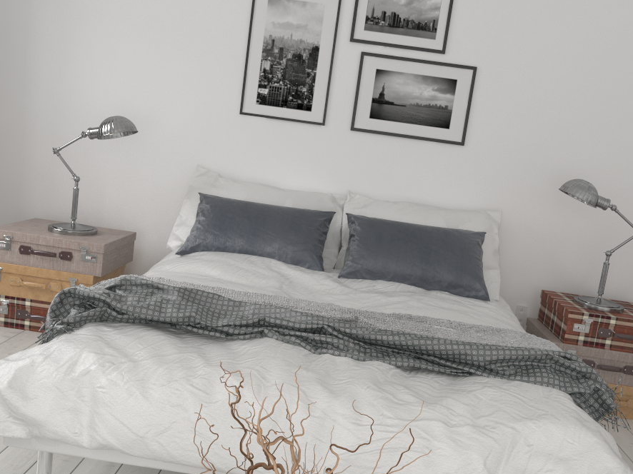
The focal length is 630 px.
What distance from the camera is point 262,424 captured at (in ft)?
6.10

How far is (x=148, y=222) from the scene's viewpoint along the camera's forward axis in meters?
4.18

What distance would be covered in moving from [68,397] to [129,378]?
18 centimetres

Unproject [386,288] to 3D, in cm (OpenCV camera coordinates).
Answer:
(37, 28, 336)

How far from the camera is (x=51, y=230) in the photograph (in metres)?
3.61

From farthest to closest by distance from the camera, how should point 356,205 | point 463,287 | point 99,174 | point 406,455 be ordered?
point 99,174 > point 356,205 > point 463,287 > point 406,455

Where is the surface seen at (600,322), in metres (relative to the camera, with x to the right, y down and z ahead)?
(1.52, 0.46, 3.37)

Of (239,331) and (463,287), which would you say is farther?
(463,287)

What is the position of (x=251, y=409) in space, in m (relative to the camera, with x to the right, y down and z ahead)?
(-0.19, 0.51, 1.89)

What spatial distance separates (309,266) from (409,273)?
1.78 feet

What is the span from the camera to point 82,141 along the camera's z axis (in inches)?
162

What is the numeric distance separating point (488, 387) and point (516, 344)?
486 mm

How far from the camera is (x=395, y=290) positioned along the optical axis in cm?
337

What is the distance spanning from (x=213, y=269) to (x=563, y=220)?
2.25m

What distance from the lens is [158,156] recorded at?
4.11 m

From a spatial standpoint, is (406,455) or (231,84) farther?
(231,84)

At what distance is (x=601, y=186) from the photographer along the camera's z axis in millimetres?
3965

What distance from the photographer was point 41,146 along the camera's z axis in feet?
13.6

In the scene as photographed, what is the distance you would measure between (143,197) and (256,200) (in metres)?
0.86

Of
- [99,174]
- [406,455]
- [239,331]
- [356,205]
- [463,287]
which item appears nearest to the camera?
[406,455]

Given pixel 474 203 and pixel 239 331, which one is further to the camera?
pixel 474 203

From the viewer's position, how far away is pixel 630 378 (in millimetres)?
3404

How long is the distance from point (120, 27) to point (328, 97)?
1.38 metres
